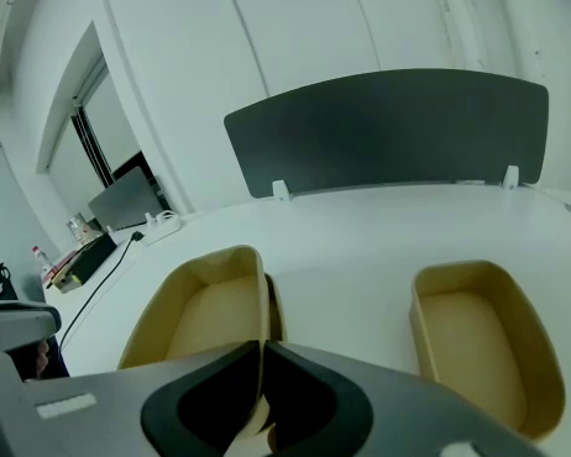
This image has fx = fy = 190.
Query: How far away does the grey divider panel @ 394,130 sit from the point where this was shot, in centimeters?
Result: 35.2 cm
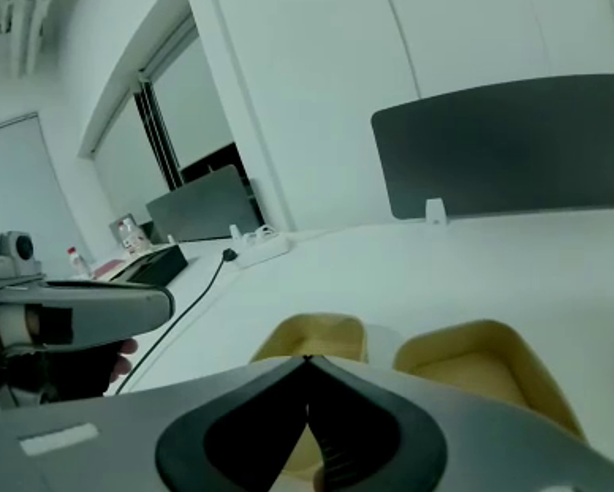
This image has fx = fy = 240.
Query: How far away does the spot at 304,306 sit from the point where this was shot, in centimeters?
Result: 37.3 cm
